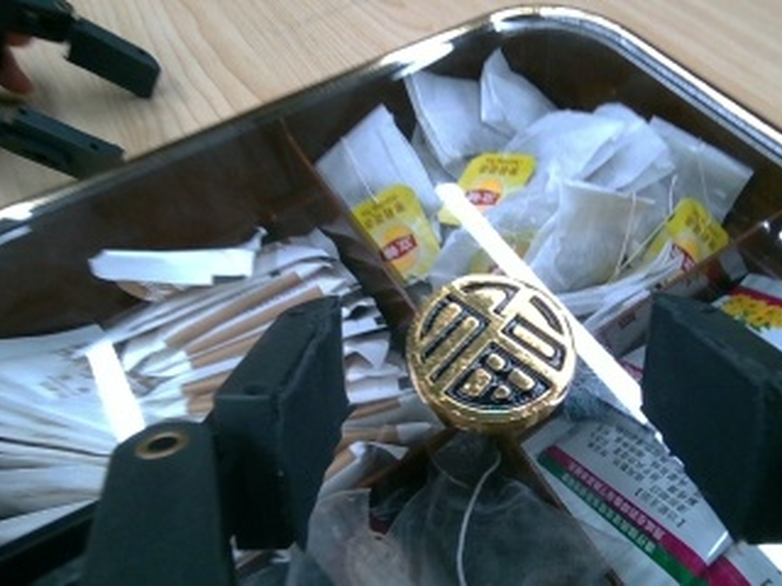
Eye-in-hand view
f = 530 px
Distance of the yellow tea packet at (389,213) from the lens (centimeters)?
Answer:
18.2
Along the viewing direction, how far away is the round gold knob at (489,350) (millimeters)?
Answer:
92
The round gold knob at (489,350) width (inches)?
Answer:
1.1
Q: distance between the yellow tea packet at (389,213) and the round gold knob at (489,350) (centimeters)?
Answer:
10.1
